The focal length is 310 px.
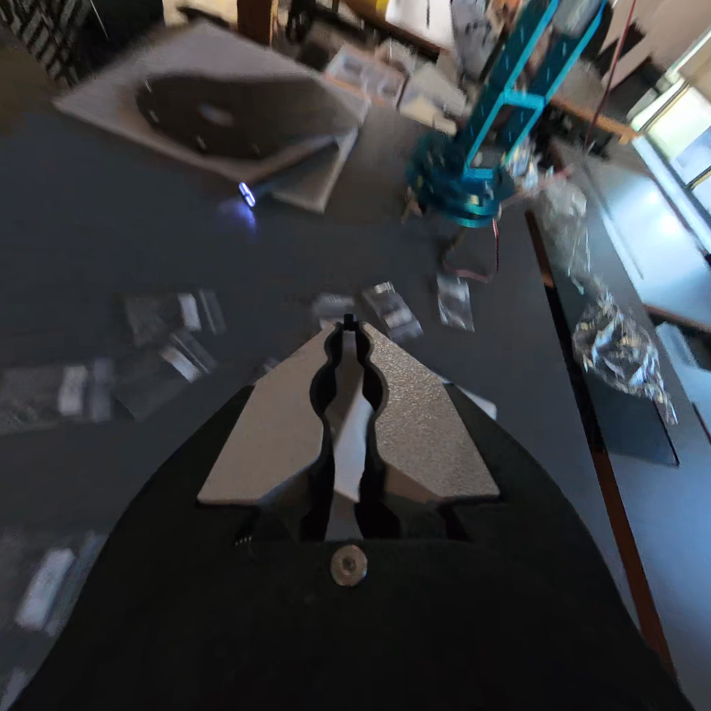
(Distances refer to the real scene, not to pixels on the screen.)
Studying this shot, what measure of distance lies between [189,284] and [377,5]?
241.0 cm

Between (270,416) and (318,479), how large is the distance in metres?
0.02

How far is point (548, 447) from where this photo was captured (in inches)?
11.22

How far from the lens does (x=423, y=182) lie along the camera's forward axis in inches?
12.83

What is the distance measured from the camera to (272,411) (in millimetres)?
86

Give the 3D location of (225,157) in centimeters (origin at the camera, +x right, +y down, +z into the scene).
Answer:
(-14.3, -21.6, 33.2)

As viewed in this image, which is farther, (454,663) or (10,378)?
(10,378)

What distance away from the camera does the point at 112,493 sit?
0.584ft

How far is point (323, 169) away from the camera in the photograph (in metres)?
0.38

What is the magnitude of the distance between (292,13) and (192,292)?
2861mm

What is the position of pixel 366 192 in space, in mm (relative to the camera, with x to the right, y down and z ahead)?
(13, -205, 386)

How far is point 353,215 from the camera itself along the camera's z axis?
0.36m

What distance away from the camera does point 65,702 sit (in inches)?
1.50

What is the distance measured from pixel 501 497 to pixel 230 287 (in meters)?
0.26

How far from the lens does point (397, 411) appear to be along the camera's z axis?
0.09 m

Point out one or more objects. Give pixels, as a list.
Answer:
- small black screw [347,318]

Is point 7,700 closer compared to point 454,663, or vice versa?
point 454,663

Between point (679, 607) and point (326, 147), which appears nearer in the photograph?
point (679, 607)
